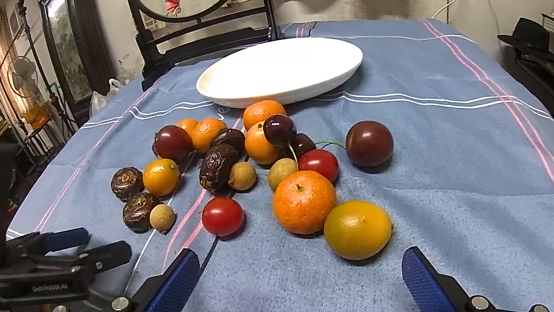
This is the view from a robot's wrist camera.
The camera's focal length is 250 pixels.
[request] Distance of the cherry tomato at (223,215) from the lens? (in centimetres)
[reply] 17.3
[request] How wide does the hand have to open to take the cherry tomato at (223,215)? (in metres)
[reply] 0.032
